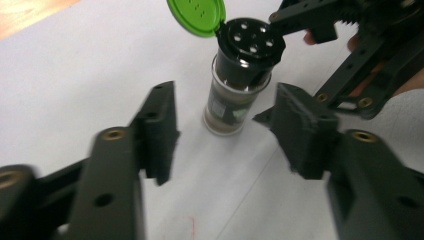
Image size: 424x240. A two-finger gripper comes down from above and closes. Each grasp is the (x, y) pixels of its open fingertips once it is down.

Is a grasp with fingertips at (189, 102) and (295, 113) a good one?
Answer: No

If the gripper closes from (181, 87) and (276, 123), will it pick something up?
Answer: No

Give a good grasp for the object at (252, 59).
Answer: [[196, 56], [283, 86]]

